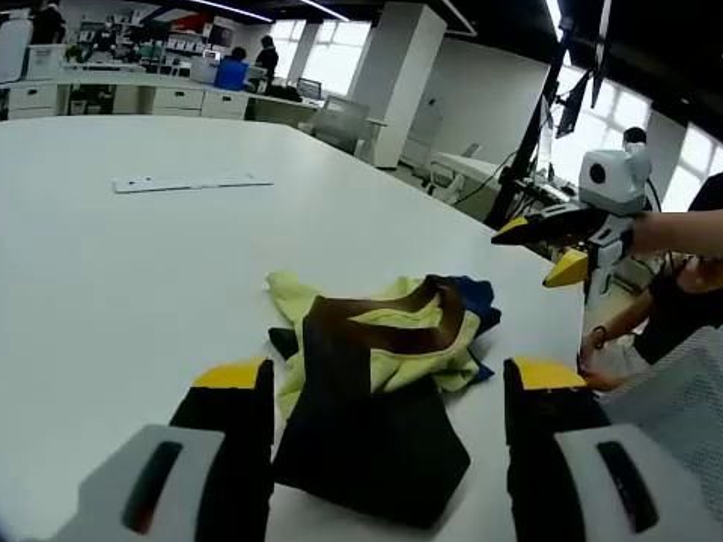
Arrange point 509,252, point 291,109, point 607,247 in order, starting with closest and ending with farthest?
1. point 607,247
2. point 509,252
3. point 291,109

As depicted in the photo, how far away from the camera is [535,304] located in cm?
44.8

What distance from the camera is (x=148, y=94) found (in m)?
1.711

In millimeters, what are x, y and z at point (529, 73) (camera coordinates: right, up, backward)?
(2567, 2978, -3665)

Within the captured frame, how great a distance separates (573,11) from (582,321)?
3764 millimetres

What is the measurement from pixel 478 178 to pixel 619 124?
3298 mm

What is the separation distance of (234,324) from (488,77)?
17.382 ft

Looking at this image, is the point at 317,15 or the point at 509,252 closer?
the point at 509,252

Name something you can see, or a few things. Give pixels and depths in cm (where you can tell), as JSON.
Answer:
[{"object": "garment", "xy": [378, 380], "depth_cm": 19.4}, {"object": "white table", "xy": [54, 267]}, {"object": "flat white strip", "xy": [190, 184], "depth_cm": 44.6}]

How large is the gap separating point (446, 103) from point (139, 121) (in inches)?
194.21

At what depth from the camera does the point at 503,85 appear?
395.1 centimetres

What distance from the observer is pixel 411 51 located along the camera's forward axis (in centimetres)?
358.4

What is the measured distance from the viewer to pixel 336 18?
15.133ft

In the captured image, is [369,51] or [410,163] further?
[410,163]

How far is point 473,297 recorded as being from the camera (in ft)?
0.980

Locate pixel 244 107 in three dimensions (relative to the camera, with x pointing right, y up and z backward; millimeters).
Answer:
(-969, 1271, -2184)

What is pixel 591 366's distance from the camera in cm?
70.3

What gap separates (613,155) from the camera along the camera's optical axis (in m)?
0.243
